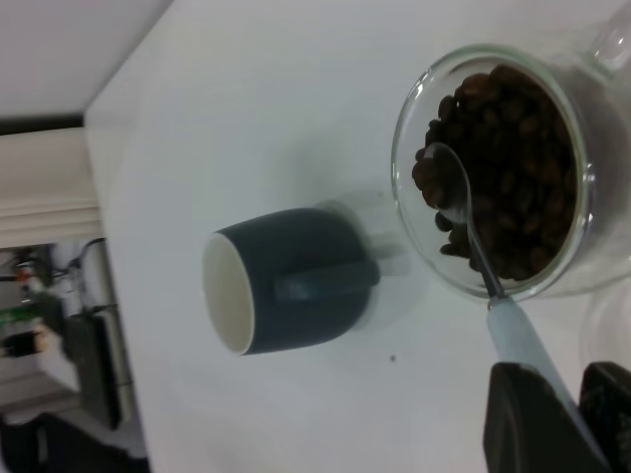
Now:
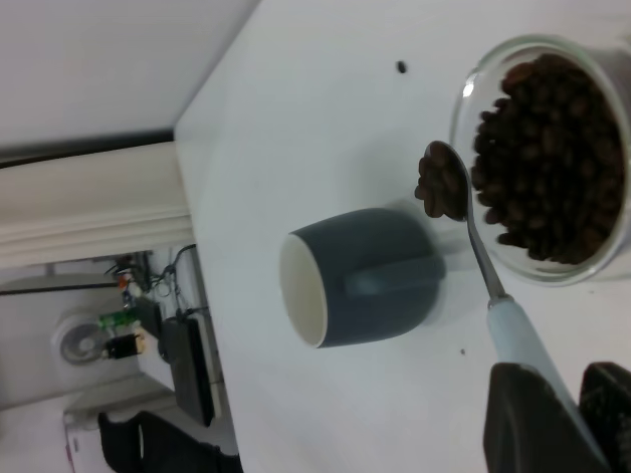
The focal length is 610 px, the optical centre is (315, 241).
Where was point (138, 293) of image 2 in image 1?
[39, 288]
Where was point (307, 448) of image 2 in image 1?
[222, 454]
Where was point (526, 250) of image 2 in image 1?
[468, 262]
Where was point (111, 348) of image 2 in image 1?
[9, 346]
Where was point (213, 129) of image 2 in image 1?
[129, 116]
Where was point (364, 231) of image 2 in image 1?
[295, 232]
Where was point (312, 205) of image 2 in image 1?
[237, 202]
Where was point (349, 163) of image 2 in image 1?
[278, 160]
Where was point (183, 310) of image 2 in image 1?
[89, 307]
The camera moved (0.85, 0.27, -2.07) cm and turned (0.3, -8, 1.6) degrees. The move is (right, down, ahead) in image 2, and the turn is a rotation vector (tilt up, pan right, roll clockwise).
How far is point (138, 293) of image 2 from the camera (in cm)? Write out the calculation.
Match in image 1: (39, 288)
Lens distortion: small
Corrected for the turn = (39, 288) rotated by (-0.3, 8, -1.6) degrees = (137, 295)
Disparity in y = 295 - 293 = 2 px, too small to triangulate
Depth by eye ~ 217.2 cm
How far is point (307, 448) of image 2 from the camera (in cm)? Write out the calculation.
Match in image 1: (222, 454)
Lens distortion: small
Corrected for the turn = (222, 454) rotated by (-0.3, 8, -1.6) degrees = (314, 457)
Disparity in y = 457 - 448 = 9 px, too small to triangulate
Depth by eye ~ 70.8 cm
